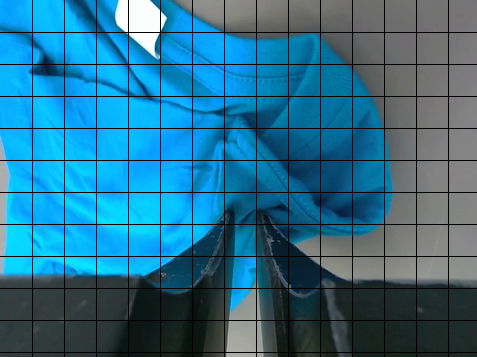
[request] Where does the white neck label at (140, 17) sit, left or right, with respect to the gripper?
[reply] left
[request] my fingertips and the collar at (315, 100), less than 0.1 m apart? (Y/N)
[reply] Y
